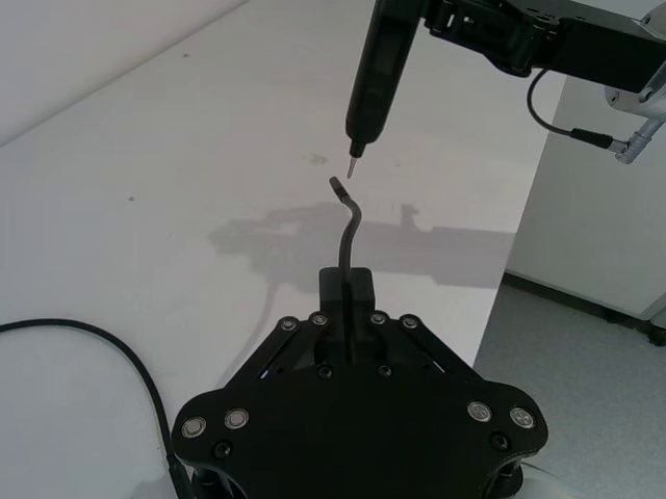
Between the spot at pixel [642, 480] and the spot at pixel [37, 101], the one lying at greater depth is the spot at pixel [642, 480].
The straight-line distance between the spot at pixel [121, 320] and the spot at pixel [32, 240] is 11.8 cm.
Seen from the camera, the spot at pixel [208, 475] lies at a depth of 9.4 cm.
For the spot at pixel [121, 320] versus the spot at pixel [401, 43], the deeper object is the spot at pixel [121, 320].
From the look of it, the spot at pixel [72, 335] is 28.5 cm from the camera.
A string stretched from the spot at pixel [642, 480] to the spot at pixel [72, 335] would measure 122.2 cm.
The z-distance from the camera to the spot at pixel [32, 240] is 33.7 cm.
